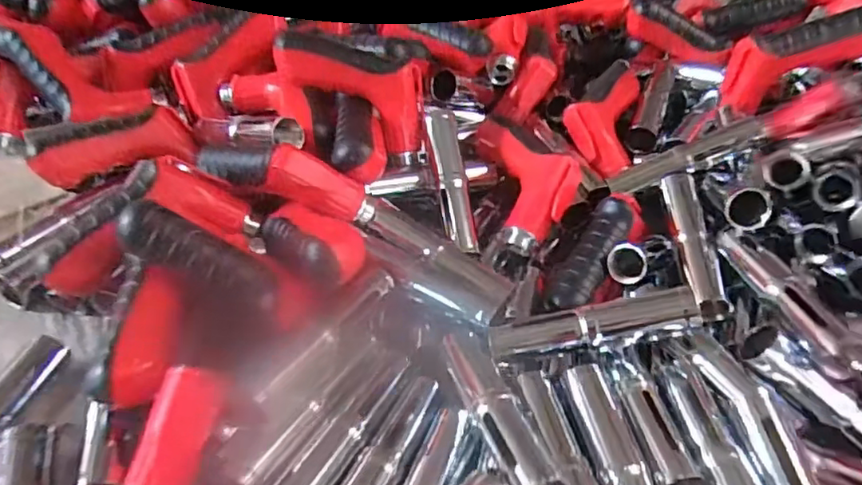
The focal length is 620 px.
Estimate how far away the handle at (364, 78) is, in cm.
49.8
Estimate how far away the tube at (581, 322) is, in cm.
37.9
